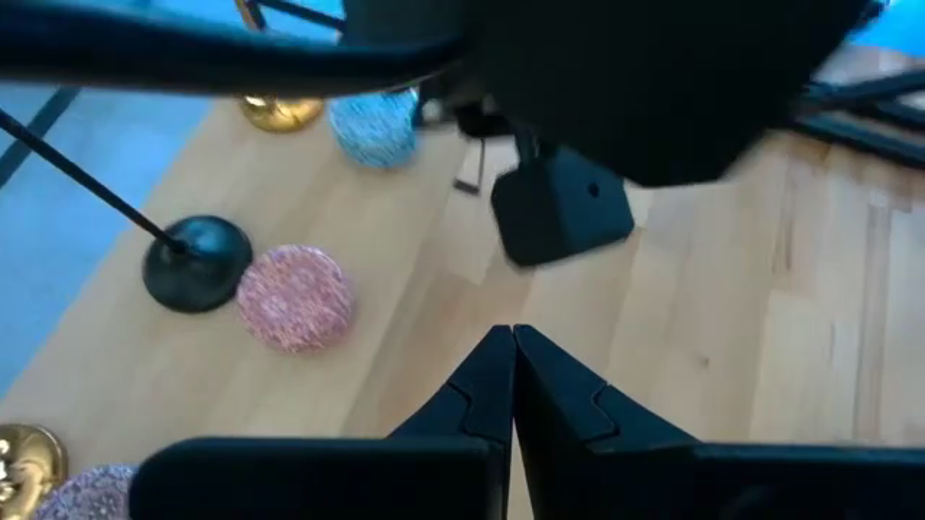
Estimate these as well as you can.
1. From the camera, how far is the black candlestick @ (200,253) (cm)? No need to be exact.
29 cm
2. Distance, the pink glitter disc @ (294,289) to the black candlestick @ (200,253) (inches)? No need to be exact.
3 in
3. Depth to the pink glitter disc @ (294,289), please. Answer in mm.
270 mm
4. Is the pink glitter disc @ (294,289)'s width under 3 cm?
no
